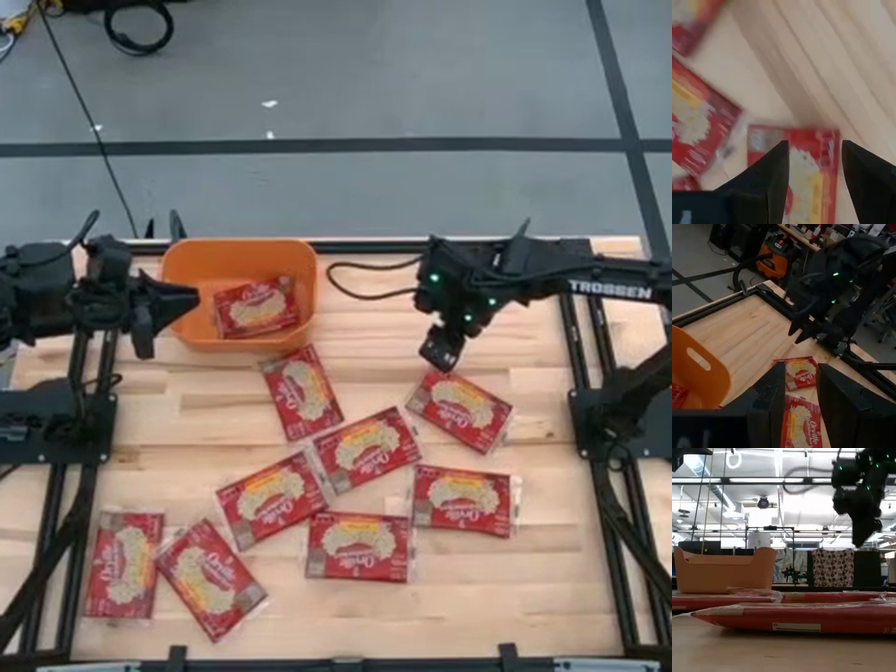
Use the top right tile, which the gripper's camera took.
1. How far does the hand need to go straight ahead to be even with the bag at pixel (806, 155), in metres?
0.098
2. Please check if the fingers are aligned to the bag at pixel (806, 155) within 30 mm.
No.
